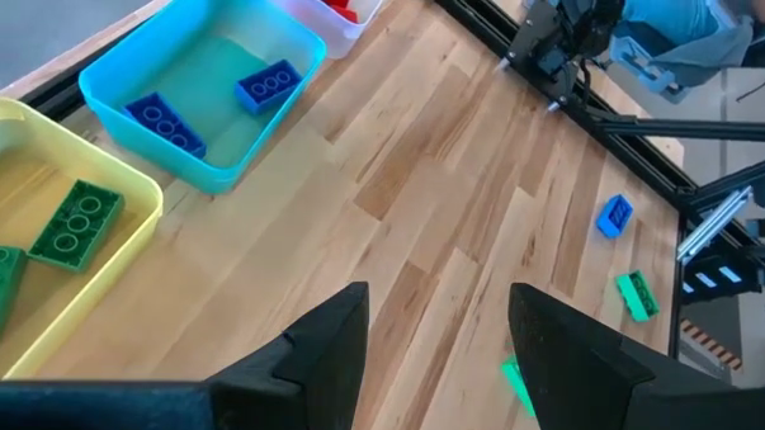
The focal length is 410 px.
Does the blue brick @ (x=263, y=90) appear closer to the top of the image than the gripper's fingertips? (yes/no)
Yes
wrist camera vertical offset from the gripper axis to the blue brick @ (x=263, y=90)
4.9 cm up
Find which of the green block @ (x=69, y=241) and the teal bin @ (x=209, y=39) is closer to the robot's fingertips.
The green block
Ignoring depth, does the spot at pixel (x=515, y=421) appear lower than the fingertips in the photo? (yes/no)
Yes
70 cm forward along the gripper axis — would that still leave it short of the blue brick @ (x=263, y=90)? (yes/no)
No
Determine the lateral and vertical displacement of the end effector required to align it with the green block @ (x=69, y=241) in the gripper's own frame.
25.8 cm to the left; 5.2 cm down
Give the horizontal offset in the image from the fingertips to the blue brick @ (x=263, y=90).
15.6 cm to the left
